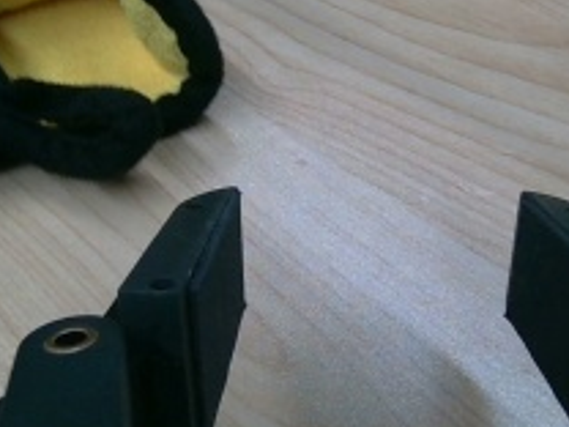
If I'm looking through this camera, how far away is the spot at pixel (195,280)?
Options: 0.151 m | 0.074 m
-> 0.074 m
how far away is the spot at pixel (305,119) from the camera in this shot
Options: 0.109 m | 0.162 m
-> 0.162 m
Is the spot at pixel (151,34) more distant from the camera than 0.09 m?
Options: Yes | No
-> Yes
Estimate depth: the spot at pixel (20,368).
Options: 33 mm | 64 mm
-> 64 mm
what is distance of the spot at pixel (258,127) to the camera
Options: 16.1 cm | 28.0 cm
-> 16.1 cm
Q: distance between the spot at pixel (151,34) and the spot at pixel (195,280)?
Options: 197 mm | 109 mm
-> 109 mm
